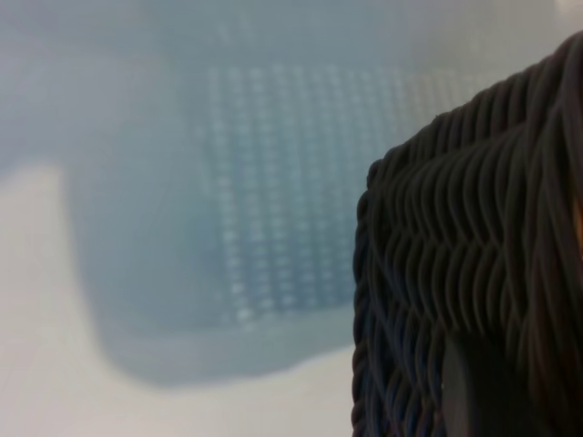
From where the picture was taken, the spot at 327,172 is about 20.2 cm away.
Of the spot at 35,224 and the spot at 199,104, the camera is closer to the spot at 35,224.
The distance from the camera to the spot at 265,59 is 18.7 cm.
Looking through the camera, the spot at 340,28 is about 20.3 cm away.
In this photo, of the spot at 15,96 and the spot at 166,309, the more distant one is the spot at 166,309.
